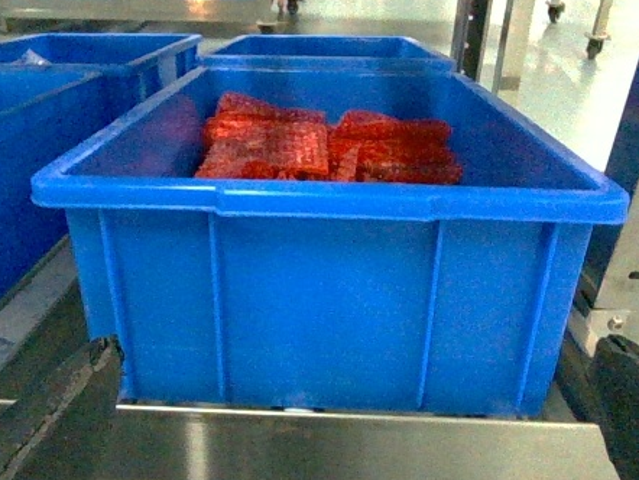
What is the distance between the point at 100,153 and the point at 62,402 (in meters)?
0.35

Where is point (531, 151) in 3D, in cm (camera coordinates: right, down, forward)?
(17.1, -7.2, 47.3)

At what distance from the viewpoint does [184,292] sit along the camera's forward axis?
0.36 m

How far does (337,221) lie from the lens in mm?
337

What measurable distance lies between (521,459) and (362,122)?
425 millimetres

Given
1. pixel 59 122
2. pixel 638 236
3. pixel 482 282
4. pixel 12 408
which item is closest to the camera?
pixel 12 408

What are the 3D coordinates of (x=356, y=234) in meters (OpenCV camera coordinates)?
(0.021, -0.003, 0.340)

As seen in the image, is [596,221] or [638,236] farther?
[638,236]

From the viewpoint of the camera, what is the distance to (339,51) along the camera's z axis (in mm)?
1188

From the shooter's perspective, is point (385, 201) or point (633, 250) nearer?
point (385, 201)

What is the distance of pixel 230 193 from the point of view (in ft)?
1.05

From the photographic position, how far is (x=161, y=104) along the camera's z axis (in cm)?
54.4

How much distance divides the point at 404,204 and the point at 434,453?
6.57 inches

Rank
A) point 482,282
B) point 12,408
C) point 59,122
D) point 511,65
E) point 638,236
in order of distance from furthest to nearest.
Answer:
point 511,65 > point 59,122 > point 638,236 > point 482,282 > point 12,408

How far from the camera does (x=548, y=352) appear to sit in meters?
0.38

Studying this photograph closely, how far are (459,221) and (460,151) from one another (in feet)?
1.21

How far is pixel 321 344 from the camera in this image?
38.0 centimetres

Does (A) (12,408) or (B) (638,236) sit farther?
(B) (638,236)

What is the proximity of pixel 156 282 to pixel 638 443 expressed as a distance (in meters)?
0.31

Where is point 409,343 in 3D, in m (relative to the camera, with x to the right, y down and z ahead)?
(0.058, 0.066, 0.377)

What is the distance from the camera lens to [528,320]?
0.37 m

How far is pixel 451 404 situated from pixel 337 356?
0.09 meters

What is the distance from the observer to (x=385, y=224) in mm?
337
